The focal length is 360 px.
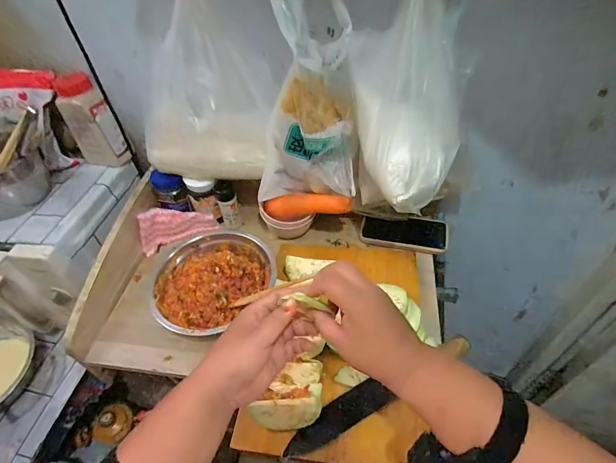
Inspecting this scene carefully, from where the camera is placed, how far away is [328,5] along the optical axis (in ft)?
1.59

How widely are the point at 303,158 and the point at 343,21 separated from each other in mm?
213

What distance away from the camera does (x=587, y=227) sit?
2.388ft

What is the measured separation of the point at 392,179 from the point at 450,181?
0.20m

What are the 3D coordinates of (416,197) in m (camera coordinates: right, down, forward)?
(0.156, -0.050, 0.523)

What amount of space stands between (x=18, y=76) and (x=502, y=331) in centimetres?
125.8

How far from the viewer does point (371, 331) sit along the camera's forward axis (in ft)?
1.15

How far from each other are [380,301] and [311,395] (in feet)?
0.68

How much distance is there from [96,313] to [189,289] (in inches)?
6.30

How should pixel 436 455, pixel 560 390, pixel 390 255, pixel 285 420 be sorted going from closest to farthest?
pixel 436 455, pixel 285 420, pixel 390 255, pixel 560 390

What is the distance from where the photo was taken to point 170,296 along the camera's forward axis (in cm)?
60.4

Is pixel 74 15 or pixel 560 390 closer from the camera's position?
pixel 74 15

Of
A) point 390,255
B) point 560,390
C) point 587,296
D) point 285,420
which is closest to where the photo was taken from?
point 285,420

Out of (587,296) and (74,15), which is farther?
(587,296)

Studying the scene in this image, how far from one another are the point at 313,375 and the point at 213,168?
0.39 metres

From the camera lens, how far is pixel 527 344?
3.165ft

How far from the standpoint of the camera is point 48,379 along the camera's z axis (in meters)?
0.75

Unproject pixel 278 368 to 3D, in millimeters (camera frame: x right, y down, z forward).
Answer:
(-33, 153, 407)

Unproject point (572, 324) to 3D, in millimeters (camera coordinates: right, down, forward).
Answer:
(646, 228, 887)

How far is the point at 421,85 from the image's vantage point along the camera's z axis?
0.48 meters

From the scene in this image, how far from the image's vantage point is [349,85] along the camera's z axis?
54.1 cm

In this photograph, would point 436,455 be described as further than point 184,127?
No

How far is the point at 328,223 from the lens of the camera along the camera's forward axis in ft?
2.52
